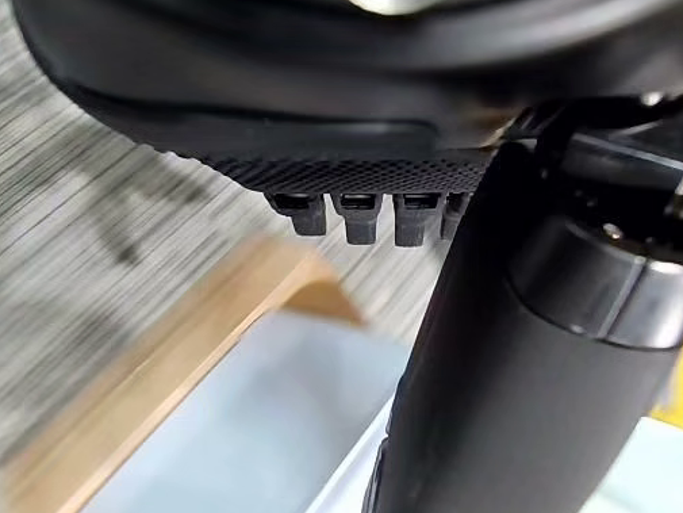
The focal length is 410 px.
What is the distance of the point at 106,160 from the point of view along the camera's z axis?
1.921 feet

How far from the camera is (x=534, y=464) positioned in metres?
0.055

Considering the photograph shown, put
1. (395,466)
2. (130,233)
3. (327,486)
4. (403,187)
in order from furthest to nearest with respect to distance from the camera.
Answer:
1. (130,233)
2. (327,486)
3. (403,187)
4. (395,466)

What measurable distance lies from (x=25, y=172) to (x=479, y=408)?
63.9 centimetres

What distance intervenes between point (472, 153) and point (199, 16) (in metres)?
0.048

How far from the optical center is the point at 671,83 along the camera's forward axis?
4.2 cm

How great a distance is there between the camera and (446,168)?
84 millimetres

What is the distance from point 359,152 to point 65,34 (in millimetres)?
36

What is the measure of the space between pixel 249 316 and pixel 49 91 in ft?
1.186

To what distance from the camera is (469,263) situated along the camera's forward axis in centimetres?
5.4

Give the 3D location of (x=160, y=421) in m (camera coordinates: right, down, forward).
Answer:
(-0.174, 0.162, 0.419)

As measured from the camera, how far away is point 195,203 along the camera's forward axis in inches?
25.98

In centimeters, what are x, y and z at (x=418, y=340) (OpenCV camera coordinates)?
(1.3, 1.4, 6.7)

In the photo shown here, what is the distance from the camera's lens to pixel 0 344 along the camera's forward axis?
22.20 inches

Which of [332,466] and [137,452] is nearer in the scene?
[332,466]

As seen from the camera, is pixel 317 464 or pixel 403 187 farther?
pixel 317 464

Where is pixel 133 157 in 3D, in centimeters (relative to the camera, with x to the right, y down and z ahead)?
(-27.6, -13.1, 60.0)

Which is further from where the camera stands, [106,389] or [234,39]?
[106,389]

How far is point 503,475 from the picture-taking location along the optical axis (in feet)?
0.187

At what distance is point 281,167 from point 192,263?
0.607 metres

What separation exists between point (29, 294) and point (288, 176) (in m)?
0.610

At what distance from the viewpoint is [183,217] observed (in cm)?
65.5

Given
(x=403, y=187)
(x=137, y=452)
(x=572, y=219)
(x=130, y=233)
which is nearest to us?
(x=572, y=219)
